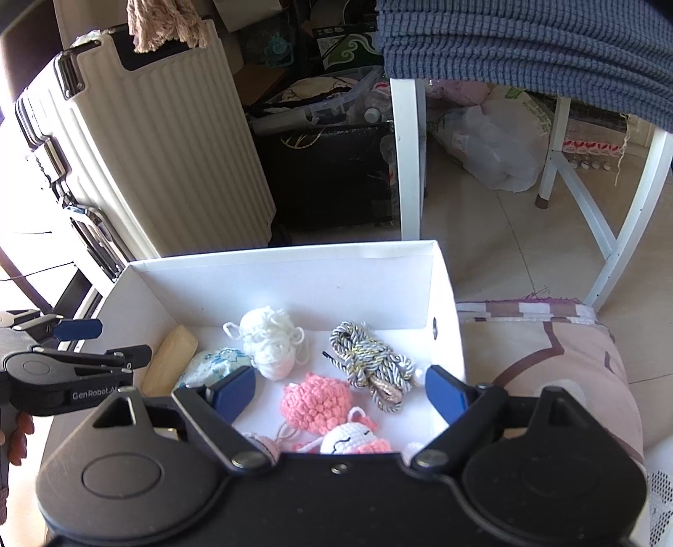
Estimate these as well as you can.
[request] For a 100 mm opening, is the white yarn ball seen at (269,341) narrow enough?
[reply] Yep
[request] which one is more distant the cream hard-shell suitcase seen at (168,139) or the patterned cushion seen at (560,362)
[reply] The cream hard-shell suitcase
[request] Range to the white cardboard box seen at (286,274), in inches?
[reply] 10 in
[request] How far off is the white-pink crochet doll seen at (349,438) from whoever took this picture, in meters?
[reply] 0.20 m
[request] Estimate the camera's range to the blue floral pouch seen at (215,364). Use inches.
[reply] 11 in
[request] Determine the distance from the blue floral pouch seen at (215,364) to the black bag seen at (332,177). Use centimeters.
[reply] 44 cm
